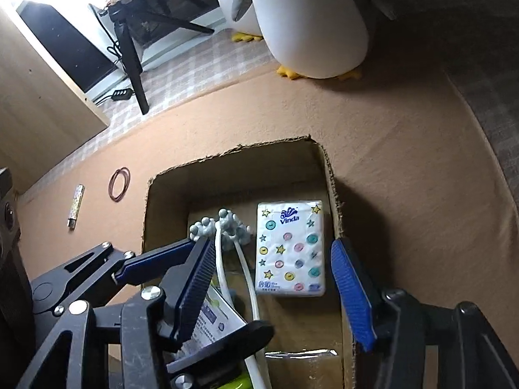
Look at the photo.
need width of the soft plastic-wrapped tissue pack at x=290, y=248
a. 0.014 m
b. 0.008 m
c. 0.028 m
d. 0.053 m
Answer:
d
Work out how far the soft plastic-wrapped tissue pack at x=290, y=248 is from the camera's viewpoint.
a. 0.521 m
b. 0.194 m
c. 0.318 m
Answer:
b
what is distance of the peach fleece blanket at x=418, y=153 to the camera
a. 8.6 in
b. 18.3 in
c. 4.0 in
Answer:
a
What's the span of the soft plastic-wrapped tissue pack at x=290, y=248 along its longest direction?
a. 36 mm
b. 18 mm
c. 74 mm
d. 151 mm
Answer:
c
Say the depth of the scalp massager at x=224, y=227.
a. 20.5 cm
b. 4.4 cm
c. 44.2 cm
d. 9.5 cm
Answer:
a
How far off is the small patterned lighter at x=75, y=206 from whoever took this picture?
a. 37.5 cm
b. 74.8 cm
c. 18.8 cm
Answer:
a
